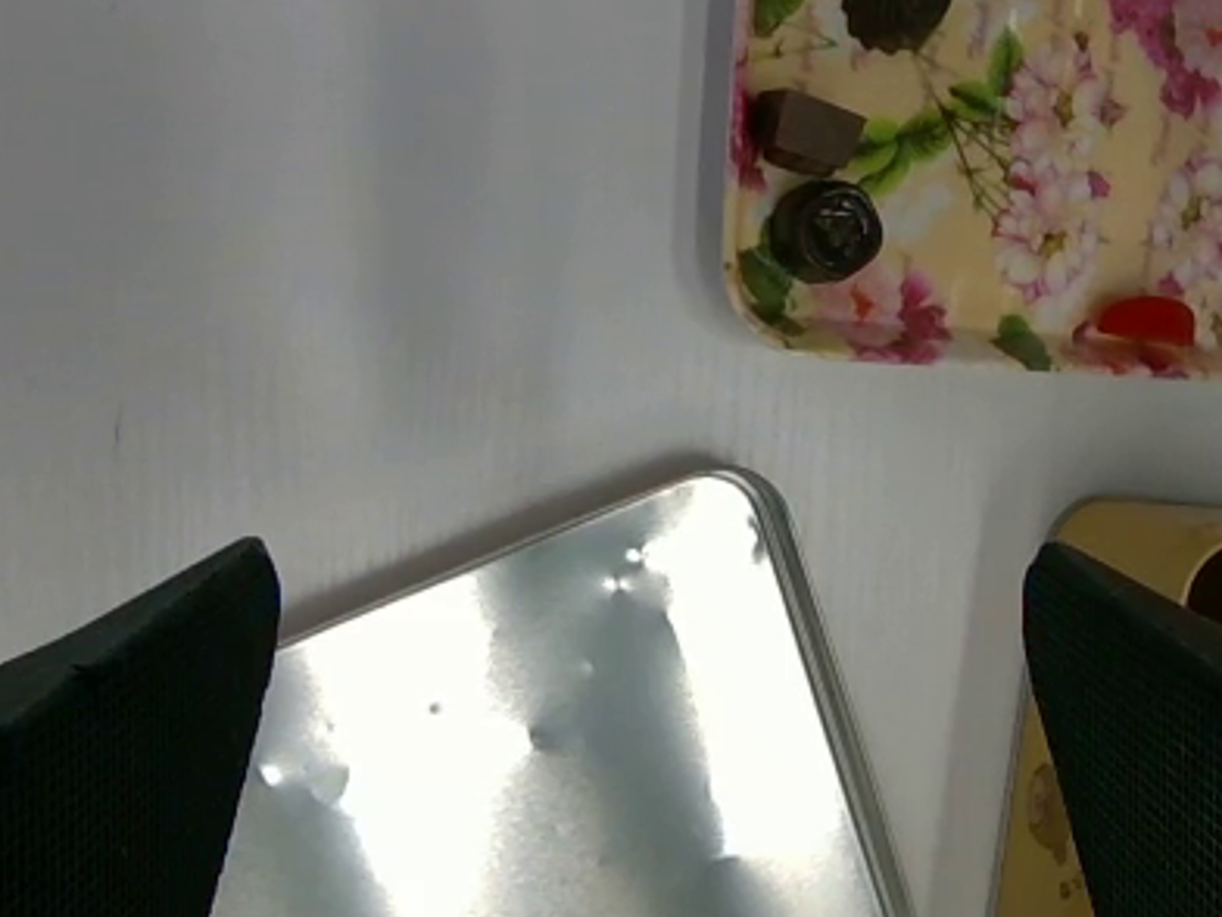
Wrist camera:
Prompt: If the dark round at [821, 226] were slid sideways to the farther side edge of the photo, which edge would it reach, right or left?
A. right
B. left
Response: B

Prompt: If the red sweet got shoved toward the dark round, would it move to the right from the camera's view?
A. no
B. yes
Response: A

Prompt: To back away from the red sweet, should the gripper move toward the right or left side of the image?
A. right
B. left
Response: B

